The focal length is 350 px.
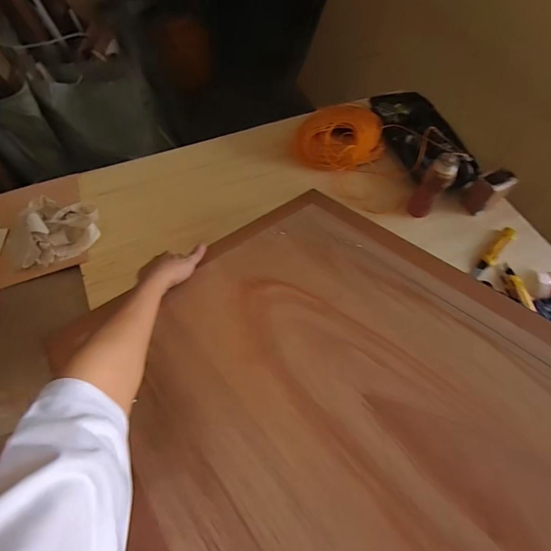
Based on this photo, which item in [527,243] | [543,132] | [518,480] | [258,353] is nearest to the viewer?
[518,480]

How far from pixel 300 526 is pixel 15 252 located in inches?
30.50

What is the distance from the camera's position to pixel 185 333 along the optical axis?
1.690 ft

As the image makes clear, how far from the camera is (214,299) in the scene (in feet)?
1.852

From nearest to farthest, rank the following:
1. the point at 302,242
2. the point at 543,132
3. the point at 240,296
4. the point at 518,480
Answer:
the point at 518,480 → the point at 240,296 → the point at 302,242 → the point at 543,132

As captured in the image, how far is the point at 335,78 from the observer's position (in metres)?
1.675

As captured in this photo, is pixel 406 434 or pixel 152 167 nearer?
pixel 406 434

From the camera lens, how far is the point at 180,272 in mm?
555

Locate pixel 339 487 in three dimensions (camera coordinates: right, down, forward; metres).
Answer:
(0.069, 0.226, 0.368)

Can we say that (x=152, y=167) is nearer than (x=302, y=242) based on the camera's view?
No

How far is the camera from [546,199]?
119.5 cm

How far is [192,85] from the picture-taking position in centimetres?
163.4

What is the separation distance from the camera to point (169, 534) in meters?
0.352

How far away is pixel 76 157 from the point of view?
1.347 m

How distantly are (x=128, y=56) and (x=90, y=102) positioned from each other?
0.321 metres

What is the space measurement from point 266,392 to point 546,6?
160.3 cm

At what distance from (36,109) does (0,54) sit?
0.184m

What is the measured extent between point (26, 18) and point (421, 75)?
1540 mm

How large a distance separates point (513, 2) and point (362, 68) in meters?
0.579

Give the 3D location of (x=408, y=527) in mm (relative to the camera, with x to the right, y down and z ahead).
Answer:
(132, 249, 341)

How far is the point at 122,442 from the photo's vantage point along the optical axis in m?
0.311

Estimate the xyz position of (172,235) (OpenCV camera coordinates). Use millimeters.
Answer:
(-240, -93, 806)

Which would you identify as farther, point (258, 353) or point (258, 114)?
point (258, 114)
